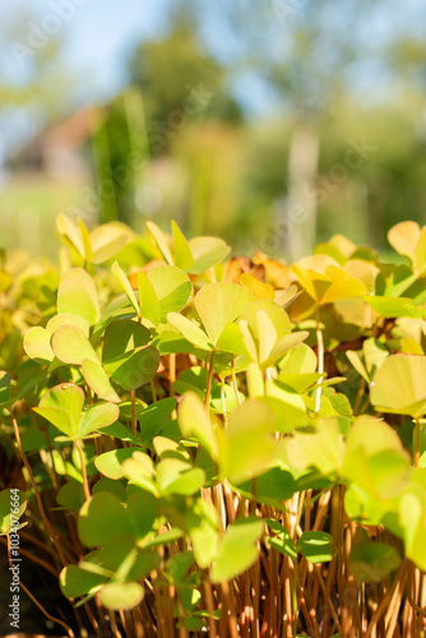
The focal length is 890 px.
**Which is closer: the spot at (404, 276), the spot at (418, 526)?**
spot at (418, 526)

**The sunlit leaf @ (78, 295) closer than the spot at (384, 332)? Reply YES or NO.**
YES

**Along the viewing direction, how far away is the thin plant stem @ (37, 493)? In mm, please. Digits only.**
282

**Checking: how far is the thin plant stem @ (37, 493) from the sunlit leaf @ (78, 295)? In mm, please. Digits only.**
65

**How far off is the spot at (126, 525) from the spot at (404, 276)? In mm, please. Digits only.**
156

